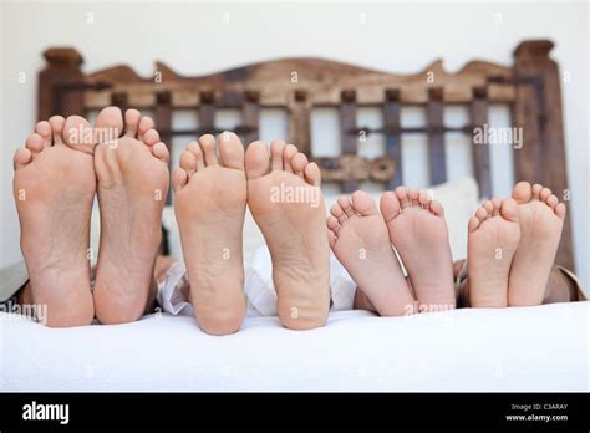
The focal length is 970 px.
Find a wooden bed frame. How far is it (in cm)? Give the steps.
Position in the image: (341, 96)
Edge pixels: (39, 81), (561, 130)
Size in the image = √((561 − 39)² + (130 − 81)²) = 524 px
True size ≈ 165.0 cm
Depth = focal length × true size / size in the image = 970 × 165.0 / 524 = 305.4 cm
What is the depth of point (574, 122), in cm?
323.7
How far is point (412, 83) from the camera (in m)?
3.089
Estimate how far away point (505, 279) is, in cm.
168.3
